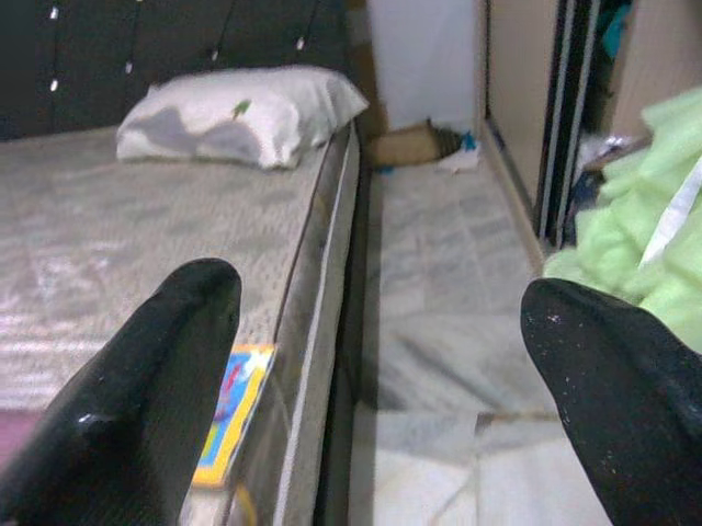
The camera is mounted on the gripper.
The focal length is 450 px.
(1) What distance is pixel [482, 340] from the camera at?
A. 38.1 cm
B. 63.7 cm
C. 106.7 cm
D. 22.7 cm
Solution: C
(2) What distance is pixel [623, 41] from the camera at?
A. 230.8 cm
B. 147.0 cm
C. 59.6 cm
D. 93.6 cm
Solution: D
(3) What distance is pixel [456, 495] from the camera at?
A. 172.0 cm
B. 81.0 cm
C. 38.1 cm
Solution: B
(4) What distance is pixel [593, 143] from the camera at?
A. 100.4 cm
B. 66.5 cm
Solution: A
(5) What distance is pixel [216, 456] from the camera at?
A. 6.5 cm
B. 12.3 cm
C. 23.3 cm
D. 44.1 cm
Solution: D
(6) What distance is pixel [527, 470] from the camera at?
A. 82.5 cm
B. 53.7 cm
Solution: A
